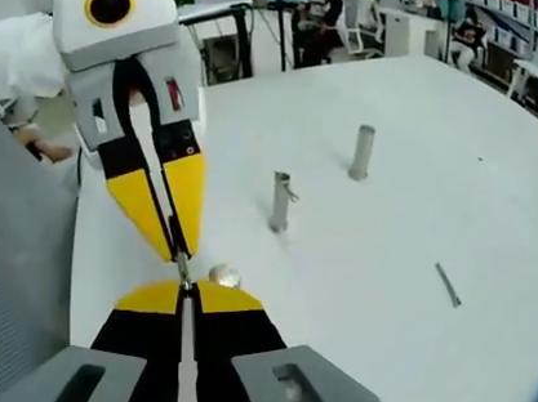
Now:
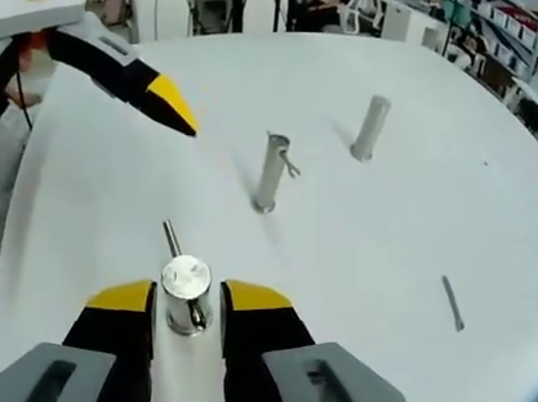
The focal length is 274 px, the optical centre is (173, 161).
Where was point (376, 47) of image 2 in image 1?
[374, 69]
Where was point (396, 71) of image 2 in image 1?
[393, 89]
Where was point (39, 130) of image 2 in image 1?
[86, 183]
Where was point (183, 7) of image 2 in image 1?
[194, 51]
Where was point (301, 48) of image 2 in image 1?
[304, 86]
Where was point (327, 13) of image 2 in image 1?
[329, 36]
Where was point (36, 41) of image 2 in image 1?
moved
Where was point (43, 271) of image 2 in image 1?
[108, 292]
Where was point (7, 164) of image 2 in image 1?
[62, 212]
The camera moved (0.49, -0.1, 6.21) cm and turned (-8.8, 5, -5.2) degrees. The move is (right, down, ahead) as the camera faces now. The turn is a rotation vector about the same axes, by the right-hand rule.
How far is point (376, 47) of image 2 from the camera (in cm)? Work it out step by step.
In image 1: (374, 69)
Lens distortion: too large to triangulate
Estimated depth ~ 50.4 cm
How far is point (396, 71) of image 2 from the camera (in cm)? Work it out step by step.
In image 1: (393, 89)
Lens distortion: too large to triangulate
Estimated depth ~ 39.4 cm
